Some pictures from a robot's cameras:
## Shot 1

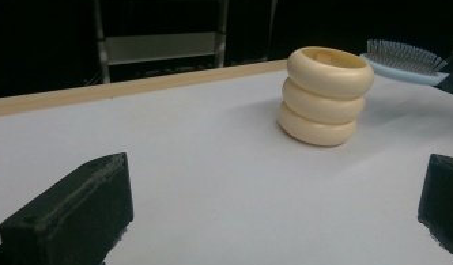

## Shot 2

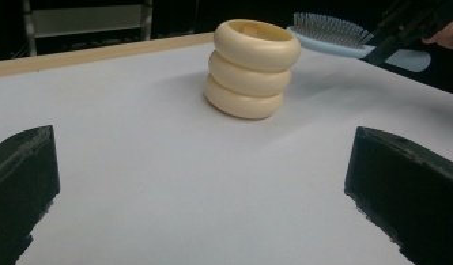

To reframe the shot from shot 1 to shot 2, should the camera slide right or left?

right

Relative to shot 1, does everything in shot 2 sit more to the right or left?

left

